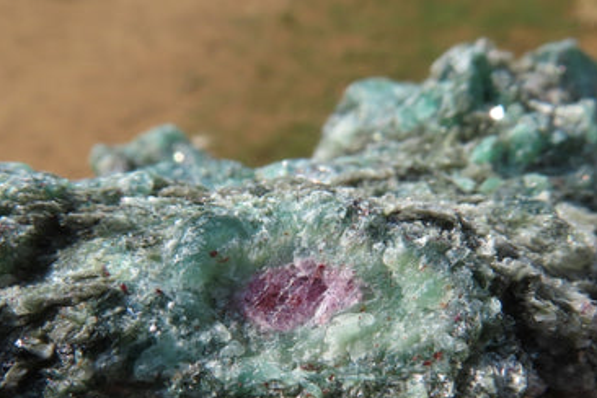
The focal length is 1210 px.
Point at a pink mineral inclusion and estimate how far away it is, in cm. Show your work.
Position in the image: (297, 294)
Opposite edges: (238, 305), (358, 284)
Span in the image = √((358 - 238)² + (305 - 284)²) = 122 px
True span ≈ 1.2 cm
Distance = focal length · true span / span in the image = 1210 · 1.2 / 122 = 11.9 cm
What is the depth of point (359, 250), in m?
0.120
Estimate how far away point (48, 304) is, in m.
0.117
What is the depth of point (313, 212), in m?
0.121
